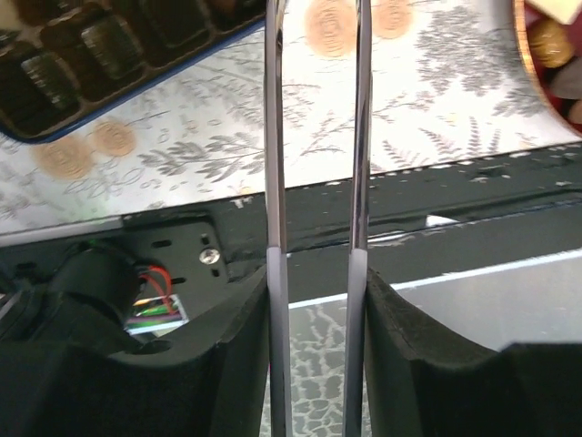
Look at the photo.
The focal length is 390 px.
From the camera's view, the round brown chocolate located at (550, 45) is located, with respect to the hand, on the right.
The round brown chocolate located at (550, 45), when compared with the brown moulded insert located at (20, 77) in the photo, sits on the right.
